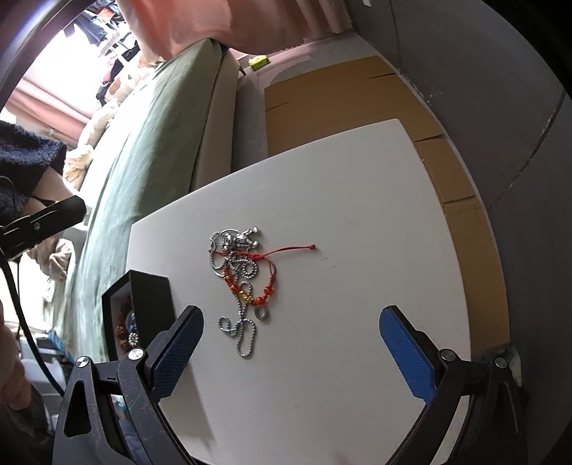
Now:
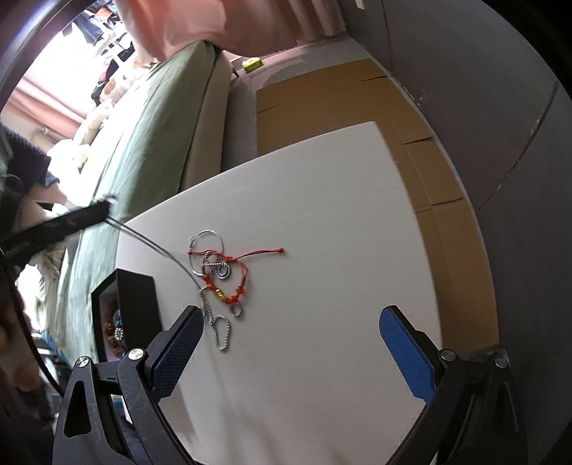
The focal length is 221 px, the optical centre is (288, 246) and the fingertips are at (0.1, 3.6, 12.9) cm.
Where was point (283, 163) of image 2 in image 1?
[305, 160]
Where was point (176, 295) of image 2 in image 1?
[194, 297]
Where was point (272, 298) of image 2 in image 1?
[302, 299]
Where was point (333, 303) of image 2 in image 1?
[364, 302]
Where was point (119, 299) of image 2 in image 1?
[132, 301]
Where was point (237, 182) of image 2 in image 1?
[257, 179]
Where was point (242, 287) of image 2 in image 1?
[271, 287]
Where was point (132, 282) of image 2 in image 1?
[146, 283]
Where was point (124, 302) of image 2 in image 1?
[139, 304]
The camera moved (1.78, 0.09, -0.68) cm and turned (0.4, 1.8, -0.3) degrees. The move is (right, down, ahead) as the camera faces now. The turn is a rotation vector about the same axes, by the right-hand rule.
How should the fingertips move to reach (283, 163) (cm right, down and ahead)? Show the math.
Same point in image 1: (305, 160)
Lens distortion: too large to triangulate
Depth by eye: about 21.7 cm
Right of the camera: about -0.5 cm
Down from the camera: about -8.5 cm
Offset = (right, down, depth) - fingertips = (-0.5, -8.5, 21.7) - (0.1, 3.6, 12.9) = (-0.6, -12.1, 8.8) cm
Between the fingers? no
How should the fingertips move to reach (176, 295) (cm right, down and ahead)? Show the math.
Same point in image 1: (194, 297)
Lens distortion: too large to triangulate
Depth by eye: about 22.7 cm
Right of the camera: about -12.9 cm
Down from the camera: about 5.8 cm
Offset = (right, down, depth) - fingertips = (-12.9, 5.8, 22.7) - (0.1, 3.6, 12.9) = (-13.0, 2.2, 9.8) cm
Between the fingers? no
